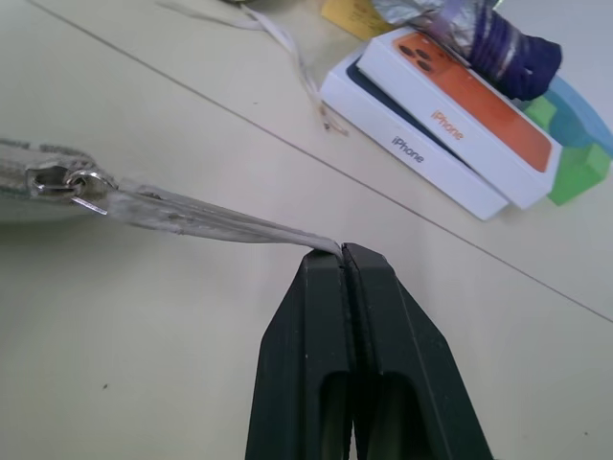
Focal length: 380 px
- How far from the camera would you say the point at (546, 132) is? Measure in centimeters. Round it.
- ~37 centimeters
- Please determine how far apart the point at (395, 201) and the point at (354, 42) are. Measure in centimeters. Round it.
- ~20 centimeters
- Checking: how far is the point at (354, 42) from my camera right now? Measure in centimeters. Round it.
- ~39 centimeters
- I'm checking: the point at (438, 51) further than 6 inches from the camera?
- Yes
